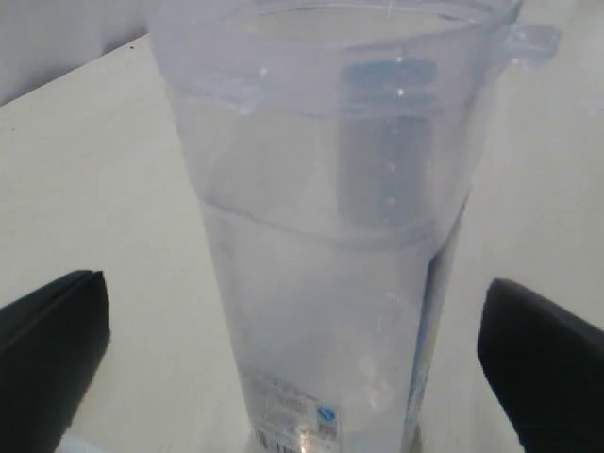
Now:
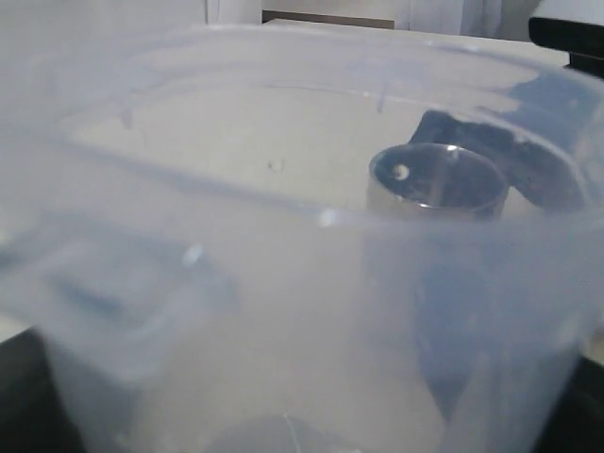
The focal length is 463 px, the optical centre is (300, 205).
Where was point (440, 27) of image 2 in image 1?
out of view
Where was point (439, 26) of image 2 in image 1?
out of view
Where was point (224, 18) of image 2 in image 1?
out of view
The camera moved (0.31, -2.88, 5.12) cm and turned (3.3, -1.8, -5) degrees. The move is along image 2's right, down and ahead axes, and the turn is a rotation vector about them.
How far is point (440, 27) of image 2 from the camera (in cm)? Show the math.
Same point in image 1: out of view, so can't triangulate
Depth by eye ≈ 94.5 cm
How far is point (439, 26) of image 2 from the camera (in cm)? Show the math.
Same point in image 1: out of view, so can't triangulate
Depth by eye ≈ 94.5 cm
